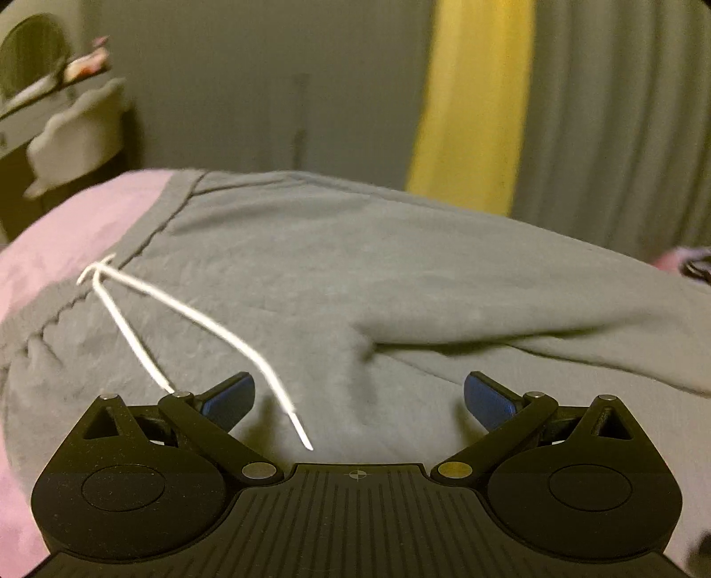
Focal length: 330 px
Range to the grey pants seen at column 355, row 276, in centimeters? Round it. Around 25 cm
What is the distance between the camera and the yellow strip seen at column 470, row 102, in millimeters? Around 808 mm
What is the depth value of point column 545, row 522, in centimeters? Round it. Around 4 cm
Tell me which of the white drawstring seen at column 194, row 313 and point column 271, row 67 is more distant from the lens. Point column 271, row 67
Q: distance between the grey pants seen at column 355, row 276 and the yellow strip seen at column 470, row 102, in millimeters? Around 855 mm
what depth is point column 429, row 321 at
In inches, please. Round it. Around 8 in
